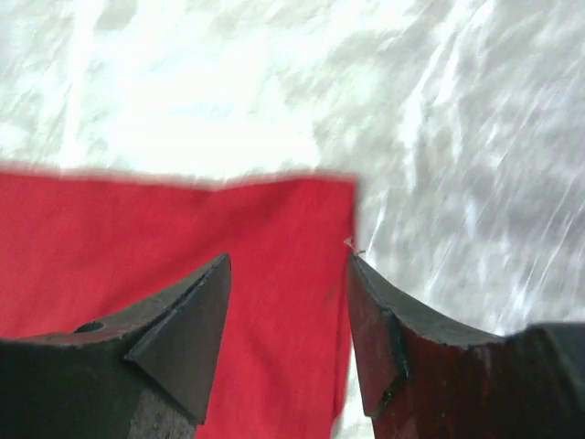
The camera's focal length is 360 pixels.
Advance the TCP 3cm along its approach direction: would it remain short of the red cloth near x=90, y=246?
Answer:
yep
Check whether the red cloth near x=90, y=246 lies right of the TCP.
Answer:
nope
